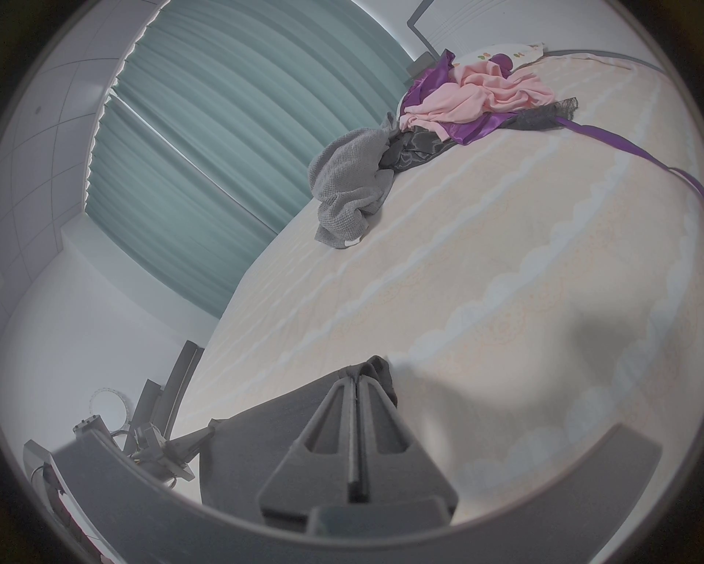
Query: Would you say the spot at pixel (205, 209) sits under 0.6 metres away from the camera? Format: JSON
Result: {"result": false}
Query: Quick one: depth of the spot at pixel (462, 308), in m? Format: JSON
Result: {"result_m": 0.105}
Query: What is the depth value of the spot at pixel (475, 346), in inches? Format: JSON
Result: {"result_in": 3.5}
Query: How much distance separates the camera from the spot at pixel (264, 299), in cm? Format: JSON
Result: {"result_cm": 44.4}
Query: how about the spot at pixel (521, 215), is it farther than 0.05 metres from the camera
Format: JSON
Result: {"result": true}
